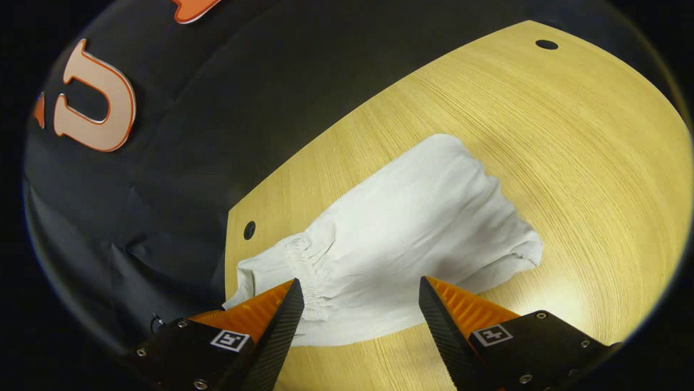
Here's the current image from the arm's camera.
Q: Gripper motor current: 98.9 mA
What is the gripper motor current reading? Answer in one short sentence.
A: The gripper motor current is 98.9 mA.
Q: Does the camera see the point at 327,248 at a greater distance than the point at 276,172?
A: No.
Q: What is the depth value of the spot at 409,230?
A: Roughly 24.4 centimeters.
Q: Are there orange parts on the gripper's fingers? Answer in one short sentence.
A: Yes, the gripper's fingers have orange parts.
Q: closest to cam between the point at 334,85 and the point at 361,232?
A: The point at 361,232.
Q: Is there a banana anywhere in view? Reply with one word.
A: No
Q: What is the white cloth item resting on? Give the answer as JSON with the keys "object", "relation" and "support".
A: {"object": "white cloth item", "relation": "on", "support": "wooden table"}
